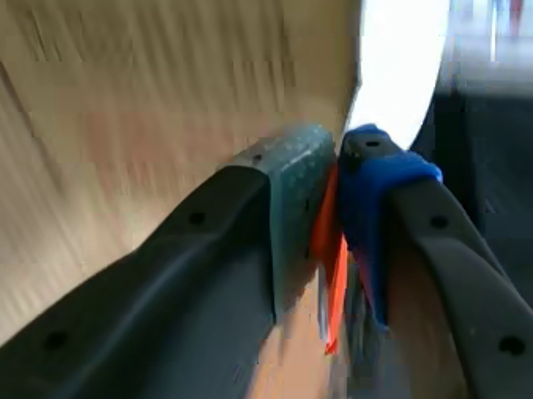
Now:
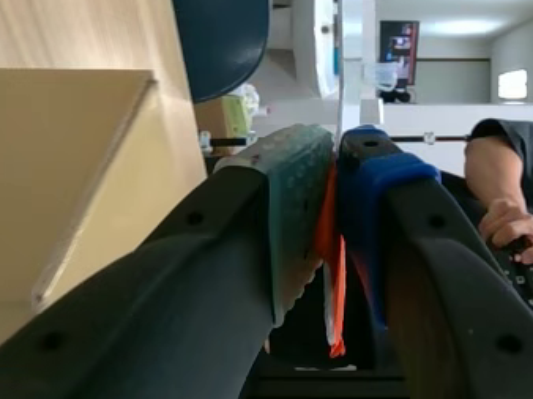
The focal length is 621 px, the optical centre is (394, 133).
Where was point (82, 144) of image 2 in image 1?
out of view
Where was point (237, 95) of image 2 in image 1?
out of view
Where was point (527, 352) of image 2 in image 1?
on the gripper
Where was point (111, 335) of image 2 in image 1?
on the gripper
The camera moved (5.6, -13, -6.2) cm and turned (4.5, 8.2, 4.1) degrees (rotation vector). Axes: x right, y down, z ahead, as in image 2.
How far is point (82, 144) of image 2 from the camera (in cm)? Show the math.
Same point in image 1: out of view, so can't triangulate
Depth ≈ 18.1 cm
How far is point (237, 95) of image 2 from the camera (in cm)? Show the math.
Same point in image 1: out of view, so can't triangulate
Depth ≈ 208.3 cm
